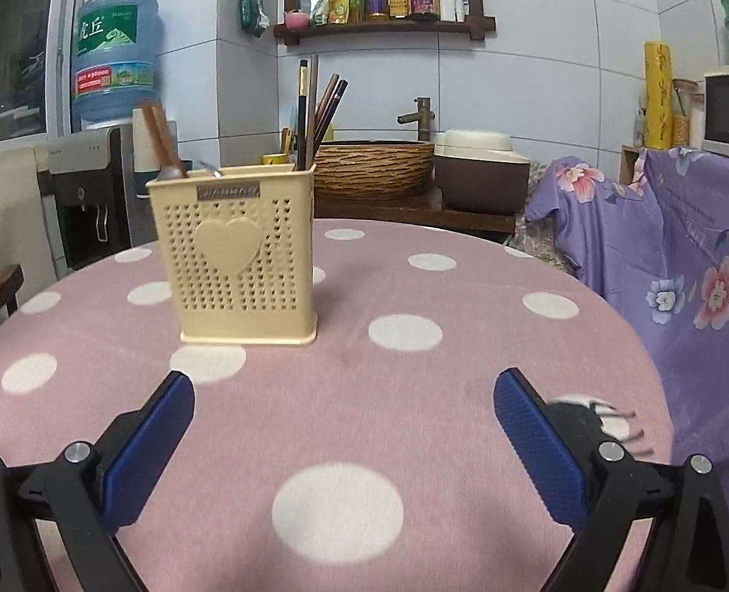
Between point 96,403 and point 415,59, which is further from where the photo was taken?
point 415,59

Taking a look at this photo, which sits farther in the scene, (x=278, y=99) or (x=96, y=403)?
(x=278, y=99)

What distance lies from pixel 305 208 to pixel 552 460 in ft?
0.833

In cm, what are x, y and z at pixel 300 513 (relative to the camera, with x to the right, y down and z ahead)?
(-3.3, 12.1, 18.0)

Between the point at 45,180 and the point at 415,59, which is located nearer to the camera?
the point at 45,180

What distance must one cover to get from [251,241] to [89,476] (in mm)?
249

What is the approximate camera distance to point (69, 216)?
2.747 ft

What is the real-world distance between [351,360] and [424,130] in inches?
39.66

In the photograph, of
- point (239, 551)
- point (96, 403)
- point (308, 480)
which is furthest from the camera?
point (96, 403)

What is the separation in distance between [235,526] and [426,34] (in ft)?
4.468

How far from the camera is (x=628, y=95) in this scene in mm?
949

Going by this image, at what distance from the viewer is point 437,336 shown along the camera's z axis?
0.353 m

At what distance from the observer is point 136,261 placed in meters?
0.532

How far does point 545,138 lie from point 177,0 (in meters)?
1.293

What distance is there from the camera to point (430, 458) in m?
0.219

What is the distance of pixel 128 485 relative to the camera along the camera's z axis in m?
0.063

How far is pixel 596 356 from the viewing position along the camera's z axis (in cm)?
30.7

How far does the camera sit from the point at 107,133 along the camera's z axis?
691mm

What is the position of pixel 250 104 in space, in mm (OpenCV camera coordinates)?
(-367, -619, 1063)

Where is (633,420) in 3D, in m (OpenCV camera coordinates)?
(0.209, 0.101, 0.224)

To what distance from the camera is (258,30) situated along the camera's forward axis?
0.915 m

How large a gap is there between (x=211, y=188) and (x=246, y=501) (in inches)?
8.87

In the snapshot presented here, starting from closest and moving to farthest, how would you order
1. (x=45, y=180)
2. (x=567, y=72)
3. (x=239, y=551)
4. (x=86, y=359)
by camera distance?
(x=239, y=551), (x=86, y=359), (x=45, y=180), (x=567, y=72)
